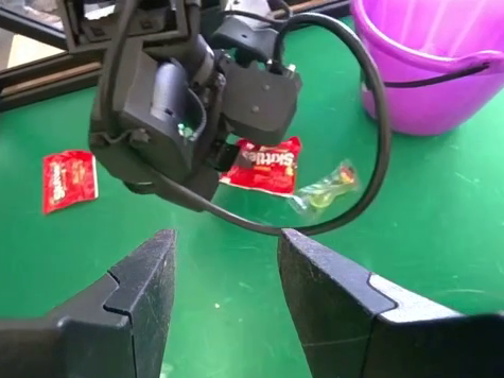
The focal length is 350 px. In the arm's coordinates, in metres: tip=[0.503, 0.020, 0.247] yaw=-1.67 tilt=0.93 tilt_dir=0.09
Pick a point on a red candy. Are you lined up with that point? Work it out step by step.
Red candy: at (71, 187)
Spot straight below the gripper: (279, 347)
Error right in the image ≈ -0.236 m
Error up in the image ≈ 0.187 m
Image right, in the arm's axes = (cos(yaw), sin(yaw)) = (cos(-1.67), sin(-1.67)) = (-0.099, -0.995)
Image up, in the arm's axes = (-sin(yaw), cos(yaw)) = (0.995, -0.099)
Move = error right × image right + error up × image up = -0.236 × (-0.099, -0.995) + 0.187 × (0.995, -0.099) = (0.209, 0.216) m
Target = tip + move = (0.503, 0.020) + (0.209, 0.216) = (0.712, 0.236) m
Distance to move = √(0.209² + 0.216²) = 0.301 m
Lined up (within 0.02 m)? 0.301 ≥ 0.02, so no
